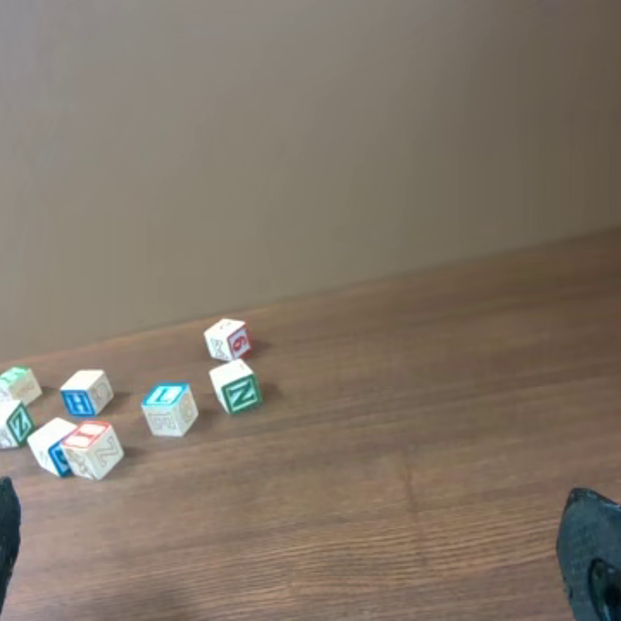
Q: Tell me which way, left or right, the TCP should go for the pale wooden cube at (94, 449).
A: left
Q: How much lateral travel brings the tool tip in line with the airplane cube at (169, 411) in cm?
A: 9.5 to the left
